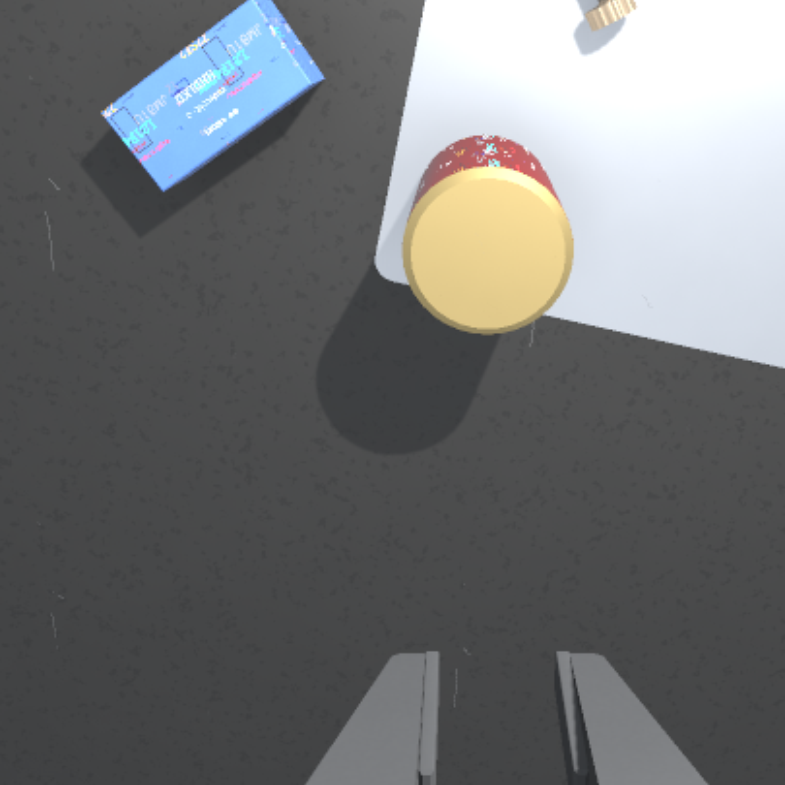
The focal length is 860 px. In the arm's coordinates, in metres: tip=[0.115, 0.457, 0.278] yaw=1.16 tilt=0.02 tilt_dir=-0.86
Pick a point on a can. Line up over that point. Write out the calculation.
Can: pixel (487, 237)
Where the gripper would land: (480, 232)
Gap right in the picture ≈ 0.003 m
Gap up in the picture ≈ -0.002 m
Picture right, in the arm's axes = (cos(yaw), sin(yaw)) = (cos(1.16), sin(1.16)) = (0.399, 0.917)
Picture up, in the arm's axes = (-sin(yaw), cos(yaw)) = (-0.917, 0.399)
Move = gap right × picture right + gap up × picture up = 0.003 × (0.399, 0.917) + (-0.002) × (-0.917, 0.399) = (0.003, 0.002) m
Target = tip + move = (0.115, 0.457) + (0.003, 0.002) = (0.118, 0.459) m
Length of the move = √(0.003² + 0.002²) = 0.004 m
Lined up before the move (within 0.02 m)? 0.004 < 0.02, so yes
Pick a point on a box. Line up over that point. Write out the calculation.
Box: pixel (214, 92)
Where the gripper would land: (480, 232)
Gap right in the picture ≈ -0.127 m
Gap up in the picture ≈ 0.051 m
Picture right, in the arm's axes = (cos(yaw), sin(yaw)) = (cos(1.16), sin(1.16)) = (0.399, 0.917)
Picture up, in the arm's axes = (-sin(yaw), cos(yaw)) = (-0.917, 0.399)
Move = gap right × picture right + gap up × picture up = -0.127 × (0.399, 0.917) + 0.051 × (-0.917, 0.399) = (-0.097, -0.096) m
Target = tip + move = (0.115, 0.457) + (-0.097, -0.096) = (0.018, 0.361) m
Length of the move = √((-0.097)² + (-0.096)²) = 0.136 m
Lined up before the move (within 0.02 m)? 0.136 ≥ 0.02, so no
